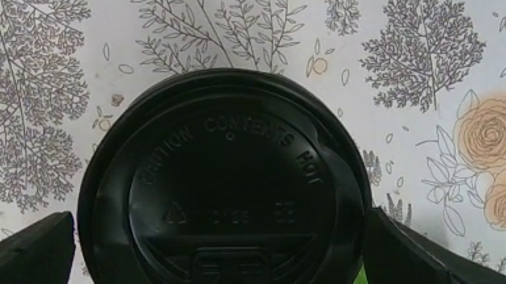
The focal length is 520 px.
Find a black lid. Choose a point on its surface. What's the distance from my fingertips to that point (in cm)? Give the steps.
Where the fingertips would meet: at (217, 223), depth ≈ 14.9 cm
Black lid: at (226, 193), depth ≈ 14.6 cm
Ahead = object depth − fingertip depth = 14.6 − 14.9 = -0.3 cm
Right of the fingertips ≈ 0.3 cm
Down from the fingertips ≈ -0.9 cm
Total distance = √(ahead² + right² + down²) = √((-0.3)² + 0.3² + (-0.9)²) = 1.0 cm
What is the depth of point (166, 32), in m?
0.249
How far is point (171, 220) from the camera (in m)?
0.147
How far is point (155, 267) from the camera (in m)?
0.148
